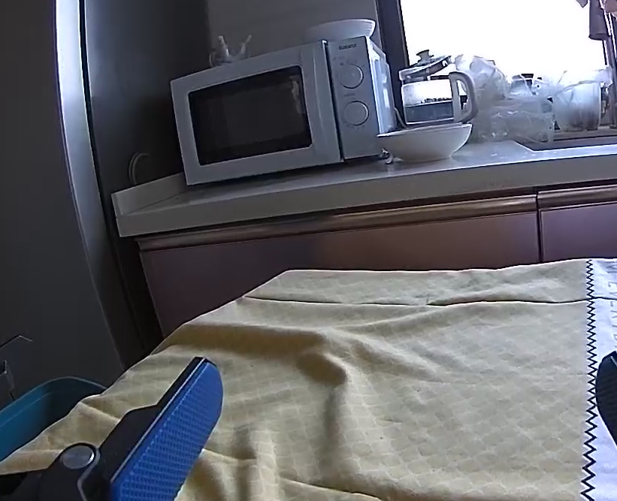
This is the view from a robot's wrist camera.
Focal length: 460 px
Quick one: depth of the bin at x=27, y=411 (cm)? About 47.8 cm.
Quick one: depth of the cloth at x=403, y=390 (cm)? About 29.4 cm.
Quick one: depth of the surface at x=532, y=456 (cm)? About 20.5 cm.
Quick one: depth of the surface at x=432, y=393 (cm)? About 28.4 cm.
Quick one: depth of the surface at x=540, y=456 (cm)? About 20.2 cm.
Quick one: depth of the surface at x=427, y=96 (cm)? About 111.9 cm.
